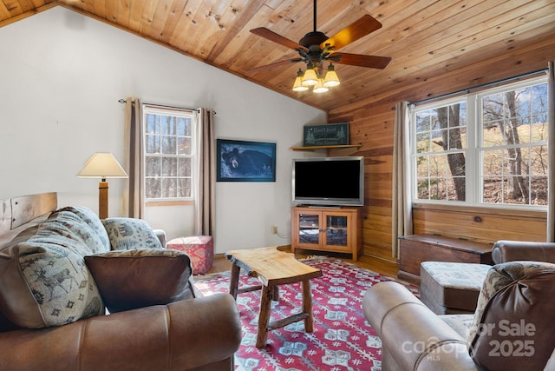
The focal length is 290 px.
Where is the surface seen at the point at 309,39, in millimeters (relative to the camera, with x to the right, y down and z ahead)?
(229, -1054, 2102)

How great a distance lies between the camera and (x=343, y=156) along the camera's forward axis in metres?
4.44

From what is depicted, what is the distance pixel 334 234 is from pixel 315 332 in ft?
7.17

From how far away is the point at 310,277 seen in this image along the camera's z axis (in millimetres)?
2051

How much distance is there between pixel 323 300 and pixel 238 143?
2.62 meters

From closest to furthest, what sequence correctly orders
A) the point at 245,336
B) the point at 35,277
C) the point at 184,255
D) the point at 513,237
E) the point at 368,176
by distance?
the point at 35,277
the point at 184,255
the point at 245,336
the point at 513,237
the point at 368,176

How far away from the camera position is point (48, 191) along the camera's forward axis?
340cm

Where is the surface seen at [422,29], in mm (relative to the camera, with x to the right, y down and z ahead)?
(1373, -1476, 2746)

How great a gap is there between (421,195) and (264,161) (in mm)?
2318

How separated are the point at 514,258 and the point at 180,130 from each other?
3.95m

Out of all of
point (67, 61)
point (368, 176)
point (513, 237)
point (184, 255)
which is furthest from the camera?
point (368, 176)

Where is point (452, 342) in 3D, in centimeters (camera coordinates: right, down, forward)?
(54, 48, 89)

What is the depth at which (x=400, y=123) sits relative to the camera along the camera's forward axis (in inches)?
149

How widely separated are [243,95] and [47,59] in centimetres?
242

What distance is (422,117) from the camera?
3795 mm

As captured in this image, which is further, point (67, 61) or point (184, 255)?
point (67, 61)

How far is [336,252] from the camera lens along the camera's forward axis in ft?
14.4

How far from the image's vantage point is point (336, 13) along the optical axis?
2.74m

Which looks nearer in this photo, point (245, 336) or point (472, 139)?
point (245, 336)

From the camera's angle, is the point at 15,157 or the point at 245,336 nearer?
the point at 245,336

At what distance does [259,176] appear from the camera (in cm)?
462

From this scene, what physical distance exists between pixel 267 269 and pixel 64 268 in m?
1.39

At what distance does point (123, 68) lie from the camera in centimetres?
375
